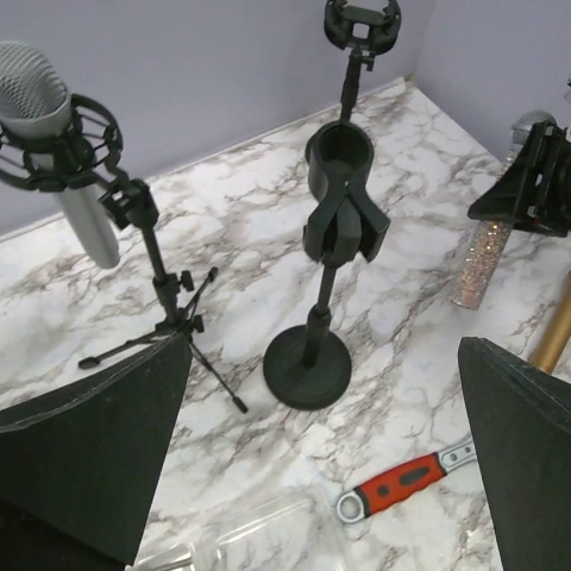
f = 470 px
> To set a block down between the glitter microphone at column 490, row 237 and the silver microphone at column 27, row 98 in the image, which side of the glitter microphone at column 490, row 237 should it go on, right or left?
left
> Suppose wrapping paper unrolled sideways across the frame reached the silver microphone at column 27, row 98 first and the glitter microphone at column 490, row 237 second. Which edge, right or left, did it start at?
left
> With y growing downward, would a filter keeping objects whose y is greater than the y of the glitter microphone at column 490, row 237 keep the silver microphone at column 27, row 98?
no
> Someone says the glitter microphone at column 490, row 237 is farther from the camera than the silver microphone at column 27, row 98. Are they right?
yes
